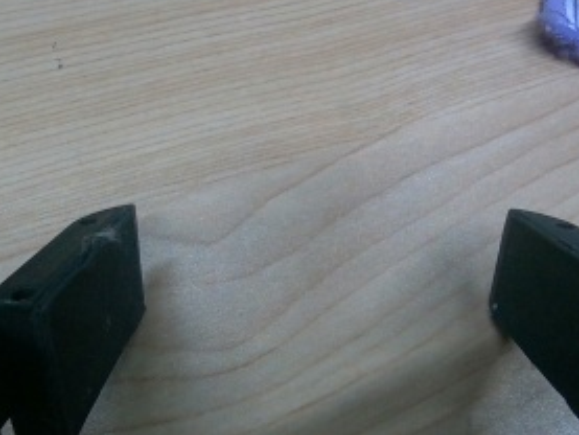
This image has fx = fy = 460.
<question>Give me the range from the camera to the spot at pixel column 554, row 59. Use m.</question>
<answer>approximately 0.137 m</answer>
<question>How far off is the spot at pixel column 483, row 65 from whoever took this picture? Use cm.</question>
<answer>approximately 13.6 cm</answer>
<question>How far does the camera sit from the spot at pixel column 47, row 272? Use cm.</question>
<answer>approximately 6.5 cm</answer>
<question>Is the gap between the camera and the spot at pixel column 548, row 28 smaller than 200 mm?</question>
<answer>yes</answer>
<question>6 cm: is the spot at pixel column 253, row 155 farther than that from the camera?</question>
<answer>yes</answer>
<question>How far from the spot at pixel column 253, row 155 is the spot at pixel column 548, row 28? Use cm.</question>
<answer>approximately 9.6 cm</answer>
